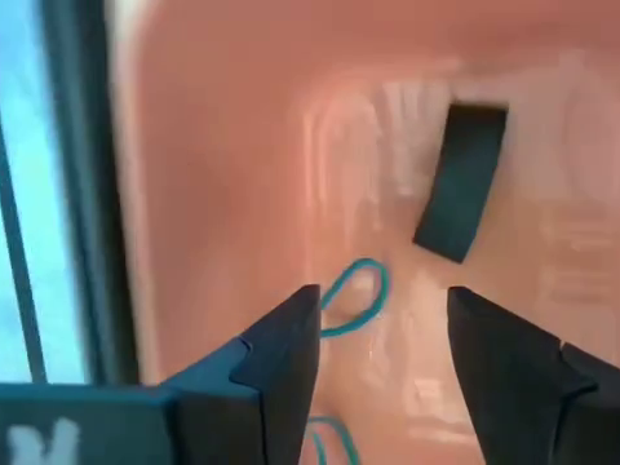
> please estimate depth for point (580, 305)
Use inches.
approximately 5.5 inches
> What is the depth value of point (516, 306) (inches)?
approximately 5.8 inches
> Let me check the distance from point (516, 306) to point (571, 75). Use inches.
approximately 3.2 inches
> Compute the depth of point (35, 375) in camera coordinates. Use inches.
approximately 9.6 inches
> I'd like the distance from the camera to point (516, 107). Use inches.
approximately 5.5 inches
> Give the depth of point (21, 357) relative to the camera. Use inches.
approximately 9.7 inches
